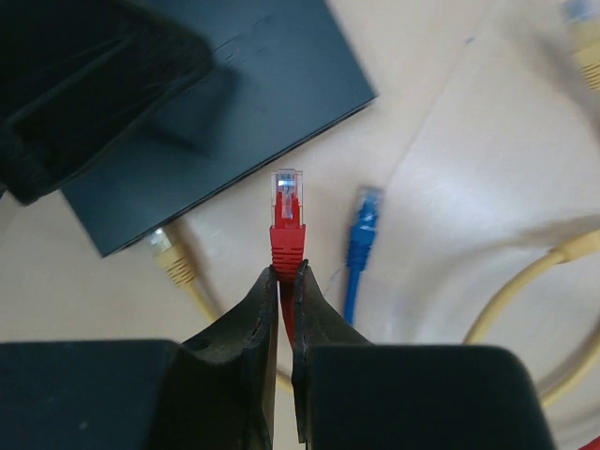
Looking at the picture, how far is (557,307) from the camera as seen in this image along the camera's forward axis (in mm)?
201

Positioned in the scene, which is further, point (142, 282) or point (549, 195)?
point (142, 282)

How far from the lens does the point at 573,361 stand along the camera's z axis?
0.205 meters

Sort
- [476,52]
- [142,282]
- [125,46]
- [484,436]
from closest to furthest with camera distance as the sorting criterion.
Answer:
1. [484,436]
2. [125,46]
3. [476,52]
4. [142,282]

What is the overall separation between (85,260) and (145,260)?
0.036m

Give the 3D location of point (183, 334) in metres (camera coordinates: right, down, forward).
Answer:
(-0.069, 0.062, 0.216)

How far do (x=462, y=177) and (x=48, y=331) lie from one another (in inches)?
10.01

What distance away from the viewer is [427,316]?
206mm

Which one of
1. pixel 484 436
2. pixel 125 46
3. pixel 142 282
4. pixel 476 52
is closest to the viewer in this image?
pixel 484 436

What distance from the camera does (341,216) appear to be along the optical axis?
20.1 cm

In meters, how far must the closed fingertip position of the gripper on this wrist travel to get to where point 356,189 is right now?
0.072

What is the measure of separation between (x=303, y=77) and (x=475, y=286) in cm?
14.2

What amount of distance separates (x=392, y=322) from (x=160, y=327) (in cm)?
13.4

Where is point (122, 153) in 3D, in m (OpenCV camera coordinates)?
(-0.087, -0.036, 0.178)

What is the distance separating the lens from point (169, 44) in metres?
0.128

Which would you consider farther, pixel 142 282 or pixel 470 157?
pixel 142 282

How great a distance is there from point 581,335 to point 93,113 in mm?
256

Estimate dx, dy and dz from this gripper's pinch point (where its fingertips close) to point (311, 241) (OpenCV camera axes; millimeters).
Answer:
(11, -12, 55)

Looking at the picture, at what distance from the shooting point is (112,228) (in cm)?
18.5

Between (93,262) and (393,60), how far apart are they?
0.199 m

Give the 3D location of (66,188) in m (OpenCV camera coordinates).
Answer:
(-0.117, -0.019, 0.183)

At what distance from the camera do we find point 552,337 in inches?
8.01

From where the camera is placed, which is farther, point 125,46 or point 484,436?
point 125,46

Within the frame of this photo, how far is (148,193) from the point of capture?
0.181m

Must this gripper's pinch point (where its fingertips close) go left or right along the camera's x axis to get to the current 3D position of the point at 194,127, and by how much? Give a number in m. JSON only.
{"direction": "left", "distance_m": 0.045}

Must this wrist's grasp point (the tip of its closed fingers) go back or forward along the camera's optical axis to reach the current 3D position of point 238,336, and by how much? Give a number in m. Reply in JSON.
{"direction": "back", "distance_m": 0.068}

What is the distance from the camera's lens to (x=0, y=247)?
0.214 meters
